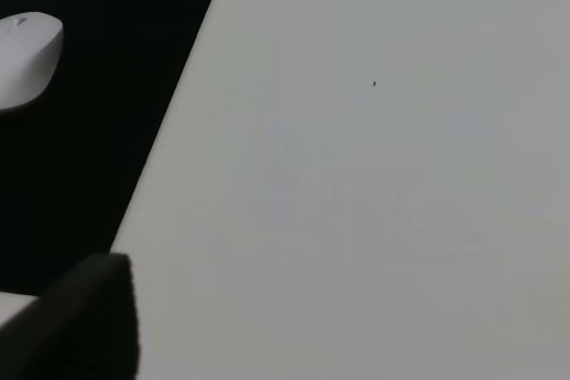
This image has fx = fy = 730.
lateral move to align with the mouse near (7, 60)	left 22.0 cm
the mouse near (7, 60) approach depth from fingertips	37.7 cm
